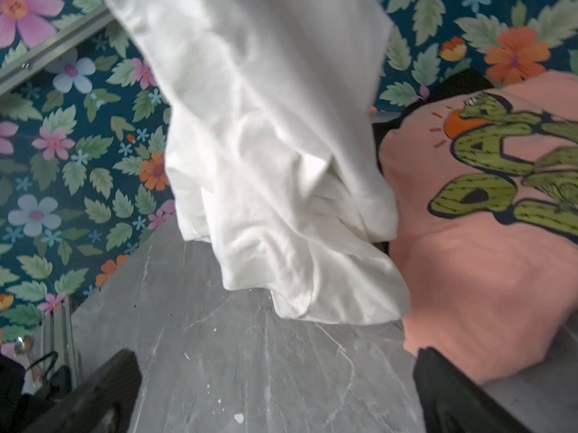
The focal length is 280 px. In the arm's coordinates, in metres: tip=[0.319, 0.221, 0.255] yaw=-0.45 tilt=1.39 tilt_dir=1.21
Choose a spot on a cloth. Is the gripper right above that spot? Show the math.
Cloth: at (517, 169)
Spot straight below the gripper: below the image
Gap right in the image ≈ 0.206 m
Gap up in the image ≈ 0.202 m
Image right, in the arm's axes = (cos(yaw), sin(yaw)) = (cos(-0.45), sin(-0.45)) = (0.900, -0.435)
Image up, in the arm's axes = (-sin(yaw), cos(yaw)) = (0.435, 0.900)
Move = gap right × image right + gap up × image up = 0.206 × (0.900, -0.435) + 0.202 × (0.435, 0.900) = (0.273, 0.092) m
Goal = tip + move = (0.319, 0.221) + (0.273, 0.092) = (0.592, 0.313) m
Distance to move = √(0.273² + 0.092²) = 0.288 m
Lined up (within 0.02 m)? 0.288 ≥ 0.02, so no
